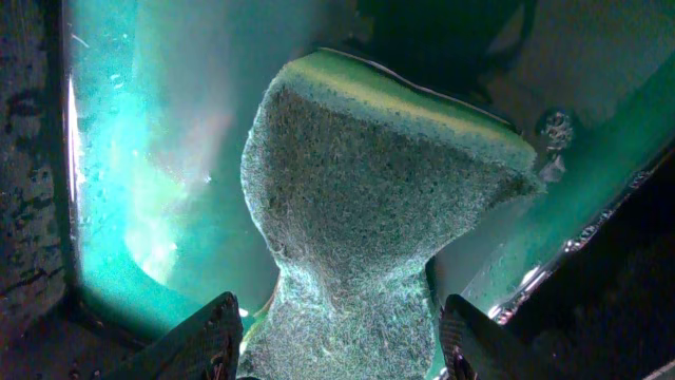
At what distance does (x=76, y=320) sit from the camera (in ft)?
0.54

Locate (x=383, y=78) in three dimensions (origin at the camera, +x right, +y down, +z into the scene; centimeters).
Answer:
(1.2, -3.0, 9.2)

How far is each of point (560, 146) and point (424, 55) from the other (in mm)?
47

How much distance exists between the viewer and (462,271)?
0.12 m

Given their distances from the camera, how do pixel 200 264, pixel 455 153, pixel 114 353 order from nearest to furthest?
1. pixel 455 153
2. pixel 200 264
3. pixel 114 353

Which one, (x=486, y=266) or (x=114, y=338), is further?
(x=114, y=338)

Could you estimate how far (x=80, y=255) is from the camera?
15.2 centimetres

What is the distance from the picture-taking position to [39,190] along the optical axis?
120 millimetres

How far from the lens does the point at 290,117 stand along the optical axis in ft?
0.25

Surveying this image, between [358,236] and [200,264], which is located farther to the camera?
[200,264]

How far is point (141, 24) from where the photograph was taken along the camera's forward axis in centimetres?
10.0

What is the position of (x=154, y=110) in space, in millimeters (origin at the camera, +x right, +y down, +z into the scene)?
(-62, -27, 113)

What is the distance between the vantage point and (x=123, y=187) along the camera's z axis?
131 mm

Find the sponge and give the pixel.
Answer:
(368,190)

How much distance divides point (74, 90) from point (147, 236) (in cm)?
6.1

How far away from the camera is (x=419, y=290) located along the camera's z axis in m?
0.10

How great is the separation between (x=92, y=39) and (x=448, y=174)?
113 millimetres
